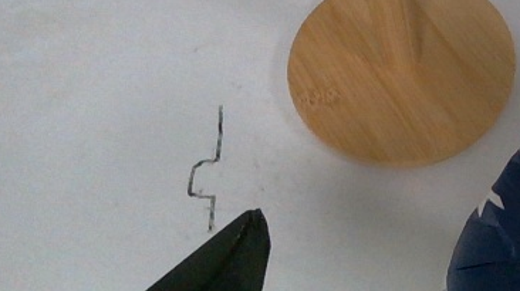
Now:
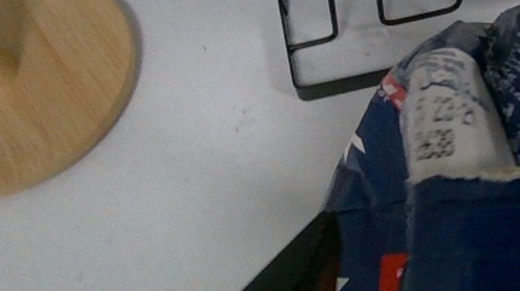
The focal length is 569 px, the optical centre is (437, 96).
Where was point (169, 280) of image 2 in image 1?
out of view
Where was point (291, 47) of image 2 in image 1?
out of view
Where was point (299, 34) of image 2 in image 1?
out of view
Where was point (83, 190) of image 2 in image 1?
[479, 171]
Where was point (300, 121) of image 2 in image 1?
out of view
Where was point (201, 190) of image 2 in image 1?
out of view
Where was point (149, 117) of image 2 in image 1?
out of view
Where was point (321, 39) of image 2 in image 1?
out of view
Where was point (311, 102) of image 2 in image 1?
out of view
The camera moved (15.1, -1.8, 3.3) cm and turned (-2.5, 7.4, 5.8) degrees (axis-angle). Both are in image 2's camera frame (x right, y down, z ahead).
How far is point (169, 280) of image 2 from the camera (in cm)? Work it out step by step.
In image 1: out of view, so can't triangulate
Depth by eye ≈ 24.5 cm
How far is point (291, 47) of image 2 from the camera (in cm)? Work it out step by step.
In image 1: out of view, so can't triangulate
Depth by eye ≈ 29.3 cm
